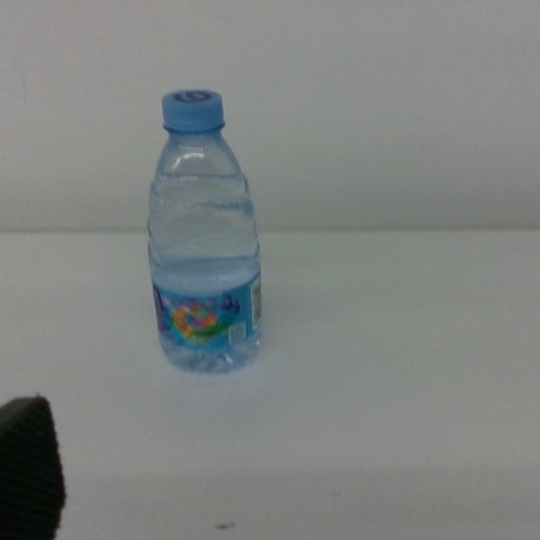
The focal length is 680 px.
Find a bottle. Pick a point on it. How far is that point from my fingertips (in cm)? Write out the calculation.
Where the fingertips would meet: at (329, 456), depth ~ 11.9 cm
Bottle: at (203, 233), depth ~ 36.5 cm
Forward = object depth - fingertip depth = 36.5 - 11.9 = 24.6 cm
Right of the fingertips ~ -5.3 cm
Down from the fingertips ~ -5.4 cm
Total distance = sqrt(forward**2 + right**2 + down**2) = sqrt(24.6**2 + (-5.3)**2 + (-5.4)**2) = 25.7 cm
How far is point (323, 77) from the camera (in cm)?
57.8
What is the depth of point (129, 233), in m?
0.605
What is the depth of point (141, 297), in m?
0.507
